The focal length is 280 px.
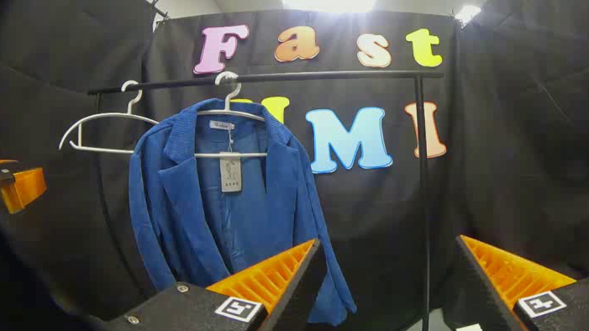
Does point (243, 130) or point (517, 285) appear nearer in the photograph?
point (517, 285)

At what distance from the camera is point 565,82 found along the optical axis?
37.6 cm

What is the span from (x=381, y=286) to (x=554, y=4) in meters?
1.339

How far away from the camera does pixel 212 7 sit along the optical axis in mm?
2774

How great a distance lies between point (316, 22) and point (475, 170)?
1.114 meters

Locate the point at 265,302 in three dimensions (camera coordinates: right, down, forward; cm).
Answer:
(-1.8, 6.6, 10.1)

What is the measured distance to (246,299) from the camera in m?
0.104

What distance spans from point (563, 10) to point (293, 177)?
85.8 cm

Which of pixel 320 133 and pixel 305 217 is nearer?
pixel 305 217

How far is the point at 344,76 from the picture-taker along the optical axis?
49.6 centimetres

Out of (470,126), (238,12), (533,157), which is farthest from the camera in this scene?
(238,12)

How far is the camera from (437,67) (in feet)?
3.599

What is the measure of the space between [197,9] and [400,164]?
2975 mm

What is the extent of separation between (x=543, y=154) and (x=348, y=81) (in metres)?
0.895

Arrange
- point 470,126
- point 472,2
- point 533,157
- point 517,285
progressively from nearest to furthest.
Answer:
point 517,285, point 533,157, point 470,126, point 472,2

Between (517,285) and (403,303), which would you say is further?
(403,303)

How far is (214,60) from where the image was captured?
3.922 ft

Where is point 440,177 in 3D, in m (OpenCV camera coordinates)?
(0.633, 0.079, 1.057)

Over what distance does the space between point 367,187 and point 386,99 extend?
46.1 cm

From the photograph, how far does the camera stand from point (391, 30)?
1.158m

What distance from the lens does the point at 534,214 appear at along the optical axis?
53.8cm

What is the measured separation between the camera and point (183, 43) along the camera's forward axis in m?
1.207

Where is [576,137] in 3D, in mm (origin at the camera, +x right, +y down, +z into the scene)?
(654, -41, 370)
